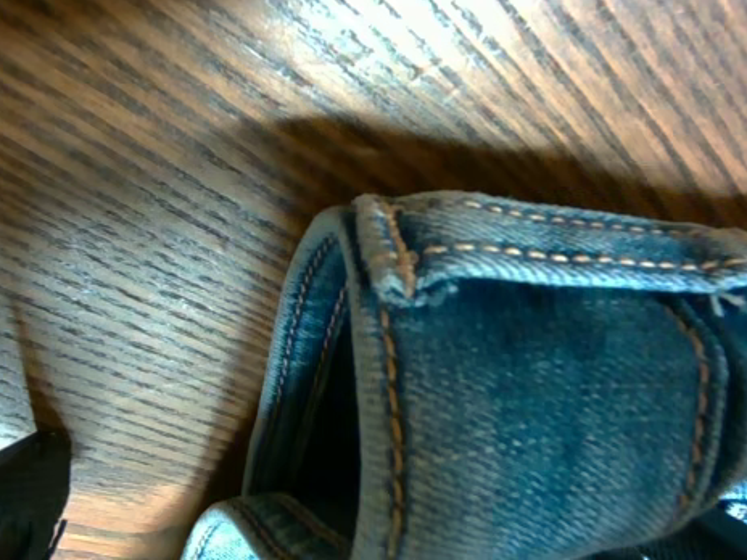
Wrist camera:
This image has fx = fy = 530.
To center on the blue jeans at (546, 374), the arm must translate right.
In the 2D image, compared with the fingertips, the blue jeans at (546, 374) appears higher.
